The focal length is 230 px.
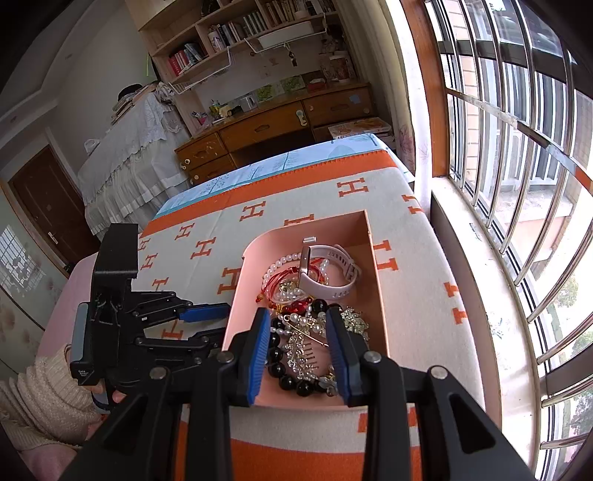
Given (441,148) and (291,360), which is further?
(441,148)

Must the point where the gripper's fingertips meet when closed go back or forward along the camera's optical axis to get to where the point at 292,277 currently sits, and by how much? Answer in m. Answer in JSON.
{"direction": "forward", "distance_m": 0.113}

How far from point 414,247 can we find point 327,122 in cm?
100.5

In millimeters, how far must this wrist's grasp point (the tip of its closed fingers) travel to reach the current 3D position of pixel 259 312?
26

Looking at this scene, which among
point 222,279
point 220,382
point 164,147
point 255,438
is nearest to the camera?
point 220,382

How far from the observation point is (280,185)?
1.375 feet

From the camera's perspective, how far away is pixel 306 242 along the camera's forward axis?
24.9 cm

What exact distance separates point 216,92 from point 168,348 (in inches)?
71.35

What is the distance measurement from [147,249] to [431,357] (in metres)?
0.583

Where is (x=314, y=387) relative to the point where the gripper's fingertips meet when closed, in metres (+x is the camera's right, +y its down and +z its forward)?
(0.013, 0.068, 0.026)

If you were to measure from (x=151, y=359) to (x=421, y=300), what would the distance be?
23.9 centimetres

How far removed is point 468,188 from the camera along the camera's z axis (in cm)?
67.4

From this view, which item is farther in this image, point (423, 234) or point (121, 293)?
point (423, 234)

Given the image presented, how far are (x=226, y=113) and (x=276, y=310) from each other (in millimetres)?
1583

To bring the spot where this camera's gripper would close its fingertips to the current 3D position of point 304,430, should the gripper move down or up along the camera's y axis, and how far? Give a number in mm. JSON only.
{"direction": "down", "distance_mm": 105}

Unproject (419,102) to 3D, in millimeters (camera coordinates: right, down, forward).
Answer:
(366, -458, 491)

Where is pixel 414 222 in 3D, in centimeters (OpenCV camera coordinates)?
(14.2, -3.9, 24.7)

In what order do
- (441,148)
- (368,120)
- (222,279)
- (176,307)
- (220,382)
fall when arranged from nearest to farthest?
(220,382) < (176,307) < (222,279) < (441,148) < (368,120)

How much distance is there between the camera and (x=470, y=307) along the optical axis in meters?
0.521

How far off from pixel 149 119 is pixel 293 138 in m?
1.005

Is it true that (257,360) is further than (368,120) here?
No

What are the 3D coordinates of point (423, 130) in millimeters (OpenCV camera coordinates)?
(398, -397, 556)

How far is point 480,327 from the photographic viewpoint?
0.442 meters

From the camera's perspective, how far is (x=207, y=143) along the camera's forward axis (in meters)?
1.130

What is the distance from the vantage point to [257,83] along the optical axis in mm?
1259

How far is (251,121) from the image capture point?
3.364 feet

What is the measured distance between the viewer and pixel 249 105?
106.1 cm
